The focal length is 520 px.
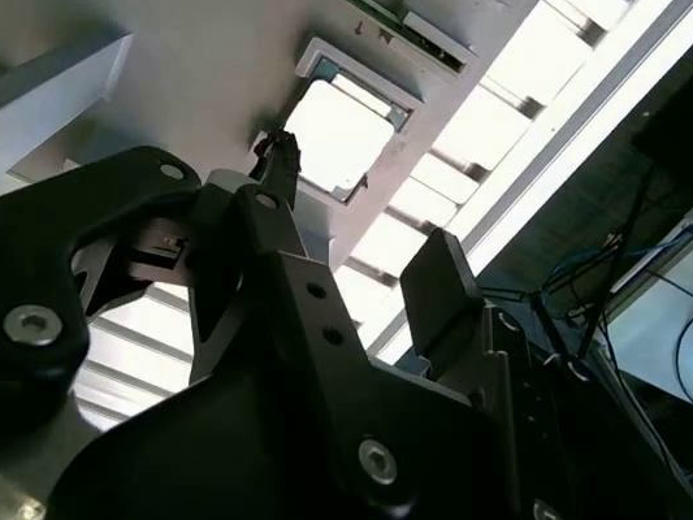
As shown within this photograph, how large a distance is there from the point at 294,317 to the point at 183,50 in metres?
0.18

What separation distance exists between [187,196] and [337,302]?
0.135 feet

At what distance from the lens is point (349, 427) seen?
0.07m

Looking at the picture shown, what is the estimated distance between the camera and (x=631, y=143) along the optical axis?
115.1cm

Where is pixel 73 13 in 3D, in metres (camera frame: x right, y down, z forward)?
(-0.117, -0.105, 0.210)

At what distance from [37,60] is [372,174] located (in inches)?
5.88

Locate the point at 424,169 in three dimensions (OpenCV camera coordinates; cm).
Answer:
(4.0, -4.6, 26.3)

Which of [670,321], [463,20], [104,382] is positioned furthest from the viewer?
[670,321]

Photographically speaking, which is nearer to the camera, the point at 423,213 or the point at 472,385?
the point at 472,385

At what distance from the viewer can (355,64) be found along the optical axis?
8.41 inches

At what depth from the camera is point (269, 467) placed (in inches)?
2.63

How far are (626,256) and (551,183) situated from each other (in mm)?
969

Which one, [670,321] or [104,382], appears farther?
[670,321]

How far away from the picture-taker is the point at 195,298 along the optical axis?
0.11 metres

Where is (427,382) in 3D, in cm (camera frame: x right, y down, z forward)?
(1.5, 2.3, 9.7)

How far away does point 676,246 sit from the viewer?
1.14m

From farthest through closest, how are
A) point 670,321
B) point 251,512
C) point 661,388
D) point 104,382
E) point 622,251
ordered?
point 661,388, point 670,321, point 622,251, point 104,382, point 251,512

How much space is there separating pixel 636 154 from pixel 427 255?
1.21 m

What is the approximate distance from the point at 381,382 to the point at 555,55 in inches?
8.10

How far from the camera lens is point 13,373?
59 millimetres

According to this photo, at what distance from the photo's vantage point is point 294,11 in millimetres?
212

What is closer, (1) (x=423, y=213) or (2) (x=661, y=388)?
(1) (x=423, y=213)

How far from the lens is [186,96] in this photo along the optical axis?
0.23 metres
